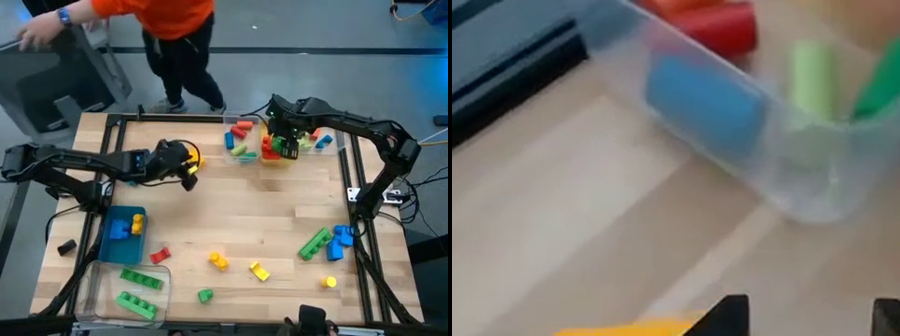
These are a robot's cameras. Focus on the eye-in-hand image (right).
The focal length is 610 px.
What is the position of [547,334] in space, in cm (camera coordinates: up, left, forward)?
(-7.4, 5.6, 26.8)

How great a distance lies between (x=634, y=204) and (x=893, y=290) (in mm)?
133

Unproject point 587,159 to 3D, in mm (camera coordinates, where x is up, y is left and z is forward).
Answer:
(4, 46, 328)

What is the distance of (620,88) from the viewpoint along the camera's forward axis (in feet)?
1.128

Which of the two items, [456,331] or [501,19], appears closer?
[456,331]

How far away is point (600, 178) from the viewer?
0.320 metres

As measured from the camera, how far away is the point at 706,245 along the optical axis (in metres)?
0.288

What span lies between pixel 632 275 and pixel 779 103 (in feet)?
0.352

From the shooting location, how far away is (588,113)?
0.349 metres

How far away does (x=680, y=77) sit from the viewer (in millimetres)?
282

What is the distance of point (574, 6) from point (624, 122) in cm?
6.5

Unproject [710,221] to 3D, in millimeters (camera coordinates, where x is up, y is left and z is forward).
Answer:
(-26, -17, 297)

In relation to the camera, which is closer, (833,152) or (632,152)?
(833,152)

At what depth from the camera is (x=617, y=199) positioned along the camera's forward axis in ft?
1.019

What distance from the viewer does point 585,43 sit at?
37.1 cm

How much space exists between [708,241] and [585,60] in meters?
0.148

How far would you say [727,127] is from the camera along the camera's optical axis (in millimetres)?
278

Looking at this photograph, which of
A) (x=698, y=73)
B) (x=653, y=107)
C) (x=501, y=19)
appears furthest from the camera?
(x=501, y=19)

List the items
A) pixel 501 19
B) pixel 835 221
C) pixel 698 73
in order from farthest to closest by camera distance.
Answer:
pixel 501 19
pixel 835 221
pixel 698 73

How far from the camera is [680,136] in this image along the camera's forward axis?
32.4 cm

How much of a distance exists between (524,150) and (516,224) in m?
0.048

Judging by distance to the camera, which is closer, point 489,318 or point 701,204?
point 489,318

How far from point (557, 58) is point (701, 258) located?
0.154m
